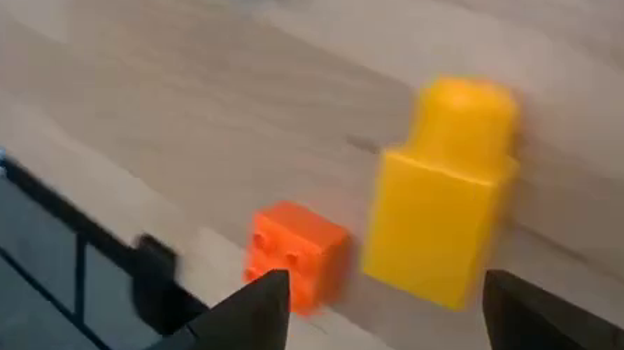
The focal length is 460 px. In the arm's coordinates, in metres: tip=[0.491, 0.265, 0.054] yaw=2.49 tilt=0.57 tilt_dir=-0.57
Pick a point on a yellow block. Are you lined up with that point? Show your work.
Yellow block: at (440, 213)
Where the gripper would land: (416, 255)
Error right in the image ≈ 0.006 m
Error up in the image ≈ 0.013 m
Image right, in the arm's axes = (cos(yaw), sin(yaw)) = (cos(2.49), sin(2.49)) = (-0.795, 0.606)
Image up, in the arm's axes = (-sin(yaw), cos(yaw)) = (-0.606, -0.795)
Move = error right × image right + error up × image up = 0.006 × (-0.795, 0.606) + 0.013 × (-0.606, -0.795) = (-0.013, -0.007) m
Goal = tip + move = (0.491, 0.265) + (-0.013, -0.007) = (0.478, 0.258) m
Length of the move = √((-0.013)² + (-0.007)²) = 0.015 m
Lined up (within 0.02 m)? 0.015 < 0.02, so yes
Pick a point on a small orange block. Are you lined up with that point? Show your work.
Small orange block: at (297, 255)
Where the gripper would land: (416, 255)
Error right in the image ≈ -0.047 m
Error up in the image ≈ -0.018 m
Image right, in the arm's axes = (cos(yaw), sin(yaw)) = (cos(2.49), sin(2.49)) = (-0.795, 0.606)
Image up, in the arm's axes = (-sin(yaw), cos(yaw)) = (-0.606, -0.795)
Move = error right × image right + error up × image up = -0.047 × (-0.795, 0.606) + (-0.018) × (-0.606, -0.795) = (0.048, -0.014) m
Goal = tip + move = (0.491, 0.265) + (0.048, -0.014) = (0.539, 0.251) m
Length of the move = √(0.048² + (-0.014)²) = 0.050 m
Lined up (within 0.02 m)? 0.050 ≥ 0.02, so no
